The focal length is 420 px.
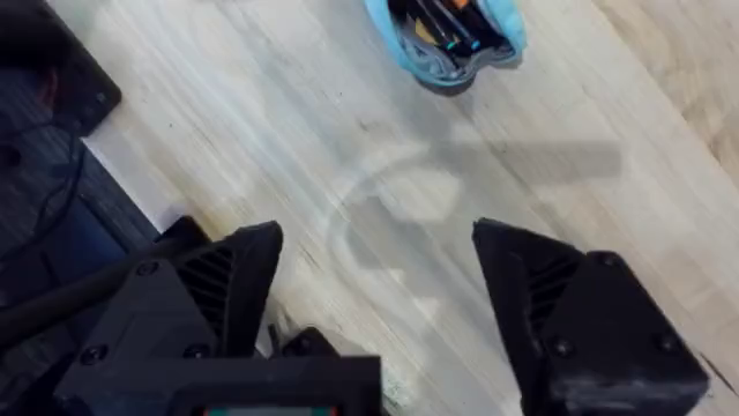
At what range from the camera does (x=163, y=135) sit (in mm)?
423

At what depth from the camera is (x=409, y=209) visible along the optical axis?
0.397 meters

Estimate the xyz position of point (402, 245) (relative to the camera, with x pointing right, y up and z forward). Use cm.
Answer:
(2.6, -4.2, 40.4)

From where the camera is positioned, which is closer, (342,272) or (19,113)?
(342,272)

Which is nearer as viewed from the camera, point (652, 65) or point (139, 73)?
point (652, 65)

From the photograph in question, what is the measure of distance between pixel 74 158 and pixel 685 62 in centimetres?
159.3

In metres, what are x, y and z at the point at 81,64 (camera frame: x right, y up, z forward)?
(-0.288, 0.135, 0.414)

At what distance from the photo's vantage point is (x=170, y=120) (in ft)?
1.376

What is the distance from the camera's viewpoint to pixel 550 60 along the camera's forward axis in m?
0.356

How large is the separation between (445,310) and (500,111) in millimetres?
193

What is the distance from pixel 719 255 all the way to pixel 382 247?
292 millimetres

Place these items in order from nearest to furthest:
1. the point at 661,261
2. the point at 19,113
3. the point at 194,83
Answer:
1. the point at 661,261
2. the point at 194,83
3. the point at 19,113

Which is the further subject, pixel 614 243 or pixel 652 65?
pixel 614 243

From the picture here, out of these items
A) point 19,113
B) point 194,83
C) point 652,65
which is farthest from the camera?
point 19,113

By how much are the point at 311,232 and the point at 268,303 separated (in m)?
0.090

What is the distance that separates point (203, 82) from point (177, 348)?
1.158 feet

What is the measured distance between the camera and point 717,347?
37.4 cm

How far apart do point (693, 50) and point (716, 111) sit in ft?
0.175

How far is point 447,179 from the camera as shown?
15.23 inches

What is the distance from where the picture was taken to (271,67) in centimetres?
39.5

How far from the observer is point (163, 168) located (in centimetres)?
42.9

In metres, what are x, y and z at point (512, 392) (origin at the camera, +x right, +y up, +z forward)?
(0.134, -0.186, 0.412)

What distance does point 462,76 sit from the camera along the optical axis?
32.6 cm
